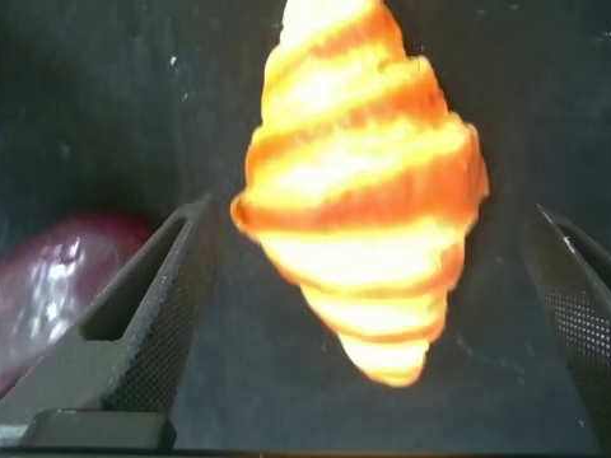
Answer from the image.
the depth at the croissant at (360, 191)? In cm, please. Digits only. 11.8
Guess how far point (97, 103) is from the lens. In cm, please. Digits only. 16.0
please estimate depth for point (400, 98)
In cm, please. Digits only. 11.8
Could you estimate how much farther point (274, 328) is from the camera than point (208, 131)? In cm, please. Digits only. 2.9
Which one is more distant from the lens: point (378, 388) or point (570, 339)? point (378, 388)
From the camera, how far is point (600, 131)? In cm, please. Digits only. 14.5
